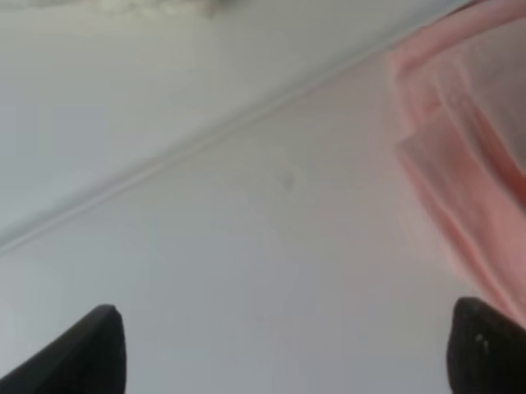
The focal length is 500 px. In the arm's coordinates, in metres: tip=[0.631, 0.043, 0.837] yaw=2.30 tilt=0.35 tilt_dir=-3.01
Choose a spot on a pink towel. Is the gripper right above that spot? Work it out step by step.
Pink towel: at (459, 71)
Where the gripper would land: (227, 239)
Gap right in the picture ≈ 0.101 m
Gap up in the picture ≈ 0.074 m
Picture right, in the arm's axes = (cos(yaw), sin(yaw)) = (cos(2.30), sin(2.30)) = (-0.666, 0.746)
Picture up, in the arm's axes = (-sin(yaw), cos(yaw)) = (-0.746, -0.666)
Move = gap right * picture right + gap up * picture up = 0.101 * (-0.666, 0.746) + 0.074 * (-0.746, -0.666) = (-0.122, 0.026) m
Target = tip + move = (0.631, 0.043) + (-0.122, 0.026) = (0.509, 0.069) m
Length of the move = sqrt((-0.122)^2 + 0.026^2) = 0.125 m
Lined up (within 0.02 m)? 0.125 >= 0.02, so no
